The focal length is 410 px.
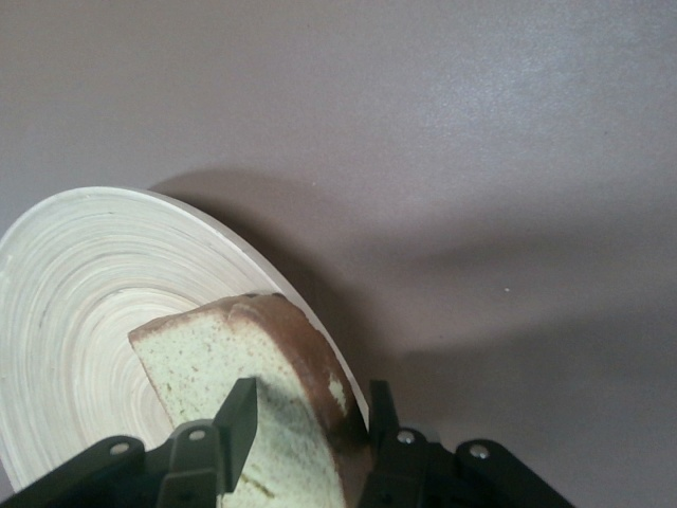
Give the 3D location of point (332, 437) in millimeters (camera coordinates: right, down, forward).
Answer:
(-3, 66, 149)

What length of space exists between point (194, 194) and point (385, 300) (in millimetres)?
125

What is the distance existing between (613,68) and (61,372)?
35.9cm

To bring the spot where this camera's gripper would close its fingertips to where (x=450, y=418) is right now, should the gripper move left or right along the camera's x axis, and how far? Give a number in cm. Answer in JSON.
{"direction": "right", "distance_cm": 6.4}

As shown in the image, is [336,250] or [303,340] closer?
[303,340]

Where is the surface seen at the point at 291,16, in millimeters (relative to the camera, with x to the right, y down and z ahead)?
(-23, -113, 191)

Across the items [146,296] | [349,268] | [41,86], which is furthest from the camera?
[41,86]

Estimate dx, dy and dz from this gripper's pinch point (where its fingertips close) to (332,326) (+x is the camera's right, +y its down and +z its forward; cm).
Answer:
(0.6, -2.3, 5.1)

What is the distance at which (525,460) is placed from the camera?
187mm

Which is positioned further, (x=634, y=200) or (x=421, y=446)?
(x=634, y=200)

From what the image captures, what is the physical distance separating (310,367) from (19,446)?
0.288 metres

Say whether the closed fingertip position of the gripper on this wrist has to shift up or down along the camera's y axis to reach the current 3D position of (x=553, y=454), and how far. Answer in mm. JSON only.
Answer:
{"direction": "down", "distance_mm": 29}

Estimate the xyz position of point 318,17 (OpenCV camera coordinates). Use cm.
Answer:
(-1.0, -10.9, 18.6)

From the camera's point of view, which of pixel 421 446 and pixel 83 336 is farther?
pixel 83 336

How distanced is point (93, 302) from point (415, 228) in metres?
0.210

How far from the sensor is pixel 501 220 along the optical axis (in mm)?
172

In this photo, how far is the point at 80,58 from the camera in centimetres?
24.9

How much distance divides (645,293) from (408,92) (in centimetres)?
12.4

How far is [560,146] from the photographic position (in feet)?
0.520

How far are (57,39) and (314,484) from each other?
11.60 inches

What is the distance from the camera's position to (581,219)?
0.526 ft

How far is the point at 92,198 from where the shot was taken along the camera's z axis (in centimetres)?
21.0

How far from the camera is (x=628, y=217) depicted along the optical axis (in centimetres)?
15.4

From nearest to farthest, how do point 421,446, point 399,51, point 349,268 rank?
1. point 421,446
2. point 399,51
3. point 349,268

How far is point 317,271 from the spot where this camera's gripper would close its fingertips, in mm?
70

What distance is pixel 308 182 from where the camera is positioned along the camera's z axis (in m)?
0.204

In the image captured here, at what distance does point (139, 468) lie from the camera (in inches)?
4.26
